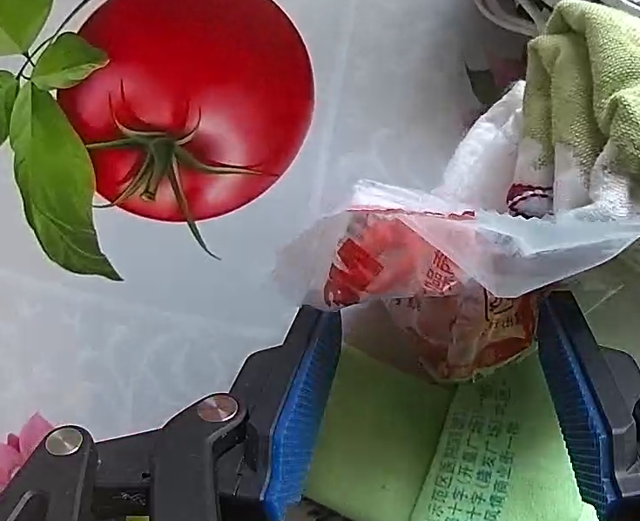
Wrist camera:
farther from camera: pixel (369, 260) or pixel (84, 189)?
pixel (84, 189)

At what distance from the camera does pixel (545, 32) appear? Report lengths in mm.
100

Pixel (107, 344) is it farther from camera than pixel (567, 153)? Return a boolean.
True

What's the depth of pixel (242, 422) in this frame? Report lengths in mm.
84

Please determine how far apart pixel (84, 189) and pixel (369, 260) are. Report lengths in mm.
78

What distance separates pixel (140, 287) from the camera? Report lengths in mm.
129

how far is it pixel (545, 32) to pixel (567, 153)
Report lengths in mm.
31

